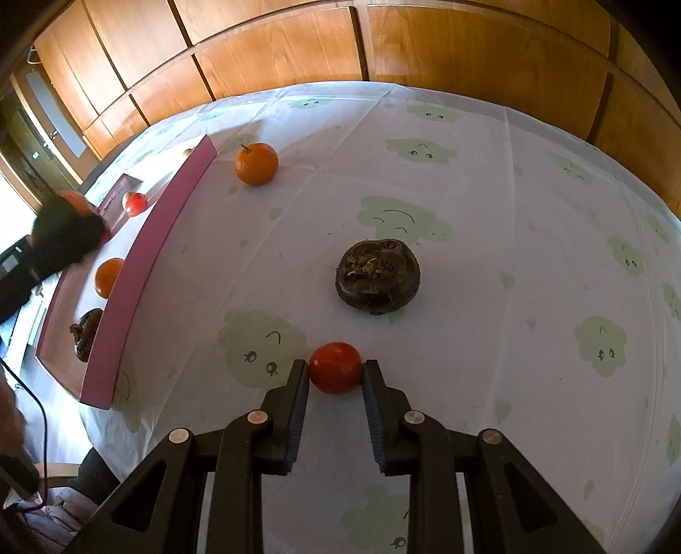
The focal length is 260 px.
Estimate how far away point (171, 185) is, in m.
0.197
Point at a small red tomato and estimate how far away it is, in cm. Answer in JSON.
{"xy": [335, 367], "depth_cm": 11.5}
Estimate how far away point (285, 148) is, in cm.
23.5
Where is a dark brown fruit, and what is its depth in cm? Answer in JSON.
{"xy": [378, 276], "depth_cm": 13.0}
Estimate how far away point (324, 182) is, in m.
0.201
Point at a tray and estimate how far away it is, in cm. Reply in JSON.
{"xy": [141, 273], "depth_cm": 17.4}
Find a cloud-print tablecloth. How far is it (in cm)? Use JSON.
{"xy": [511, 213], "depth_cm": 16.3}
